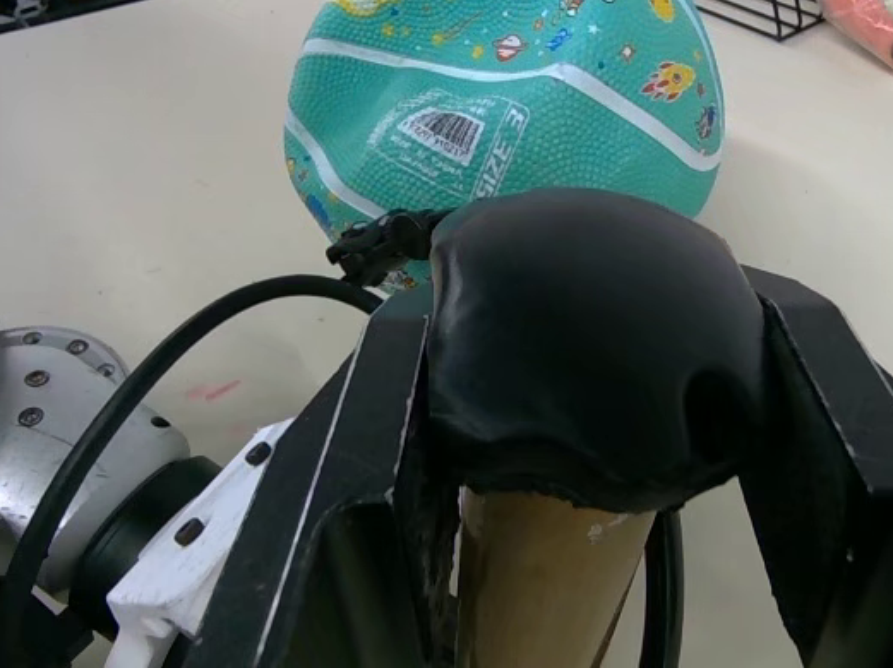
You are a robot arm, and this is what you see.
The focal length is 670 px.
How wide is the white barcode sticker, so I know how far to open the claw? Answer in a sentence.

The real-world width of the white barcode sticker is close to 1.4cm.

please estimate depth for the white barcode sticker
Answer in a sentence.

The depth of the white barcode sticker is 21.8cm.

